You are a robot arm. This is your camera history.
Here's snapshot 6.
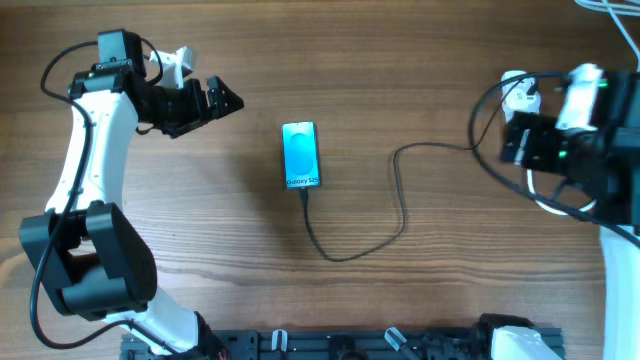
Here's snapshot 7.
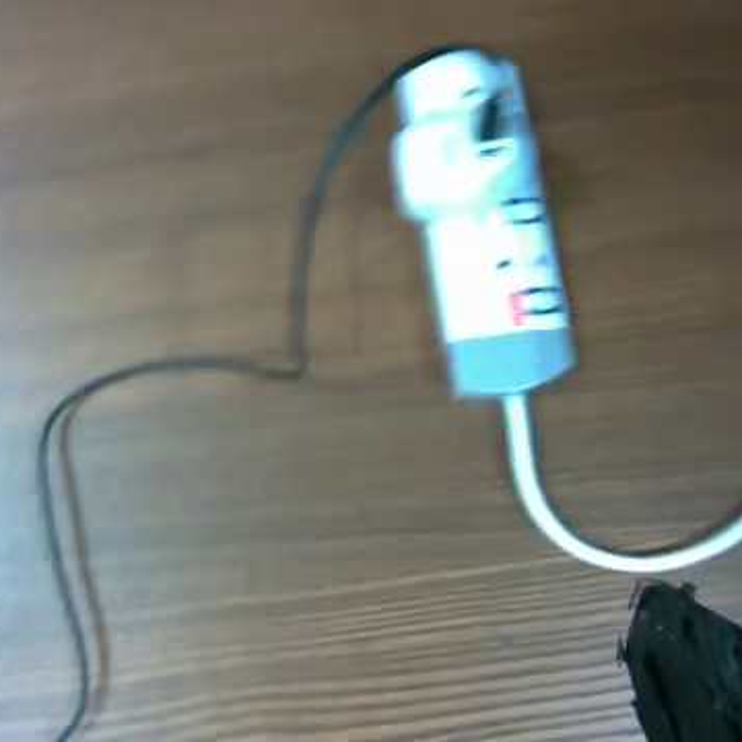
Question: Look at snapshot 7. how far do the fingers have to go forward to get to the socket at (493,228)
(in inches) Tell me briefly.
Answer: 12.1 in.

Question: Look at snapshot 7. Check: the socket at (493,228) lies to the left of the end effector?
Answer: No

